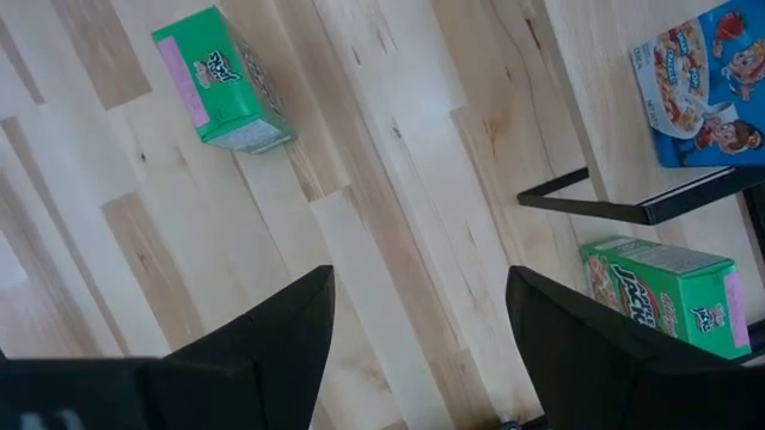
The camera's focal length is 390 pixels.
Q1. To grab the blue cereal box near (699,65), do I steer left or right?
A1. I'd say right.

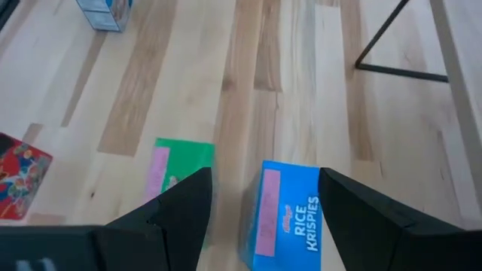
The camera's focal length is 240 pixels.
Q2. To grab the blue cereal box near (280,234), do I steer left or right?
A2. I'd say right.

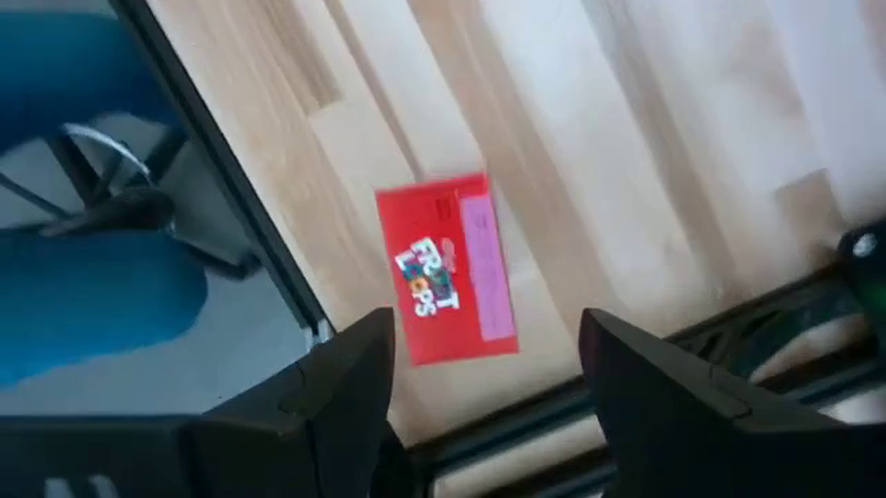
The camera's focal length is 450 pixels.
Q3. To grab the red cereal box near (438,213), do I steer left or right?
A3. I'd say left.

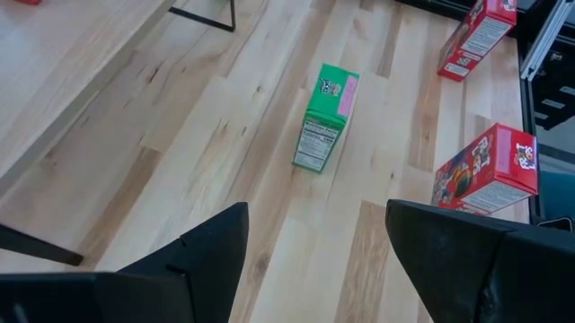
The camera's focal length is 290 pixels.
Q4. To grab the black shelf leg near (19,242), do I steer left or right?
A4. I'd say left.

